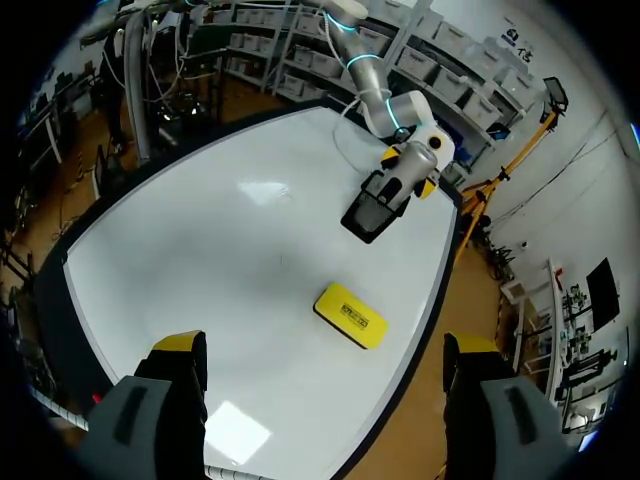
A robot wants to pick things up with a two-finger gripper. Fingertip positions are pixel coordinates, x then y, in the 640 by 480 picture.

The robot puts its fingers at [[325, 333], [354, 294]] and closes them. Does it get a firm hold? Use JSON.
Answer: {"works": true}

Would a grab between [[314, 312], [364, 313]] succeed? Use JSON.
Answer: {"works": false, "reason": "too_narrow"}

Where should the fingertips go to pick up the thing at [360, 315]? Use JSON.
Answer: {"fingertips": [[326, 338], [366, 301]]}

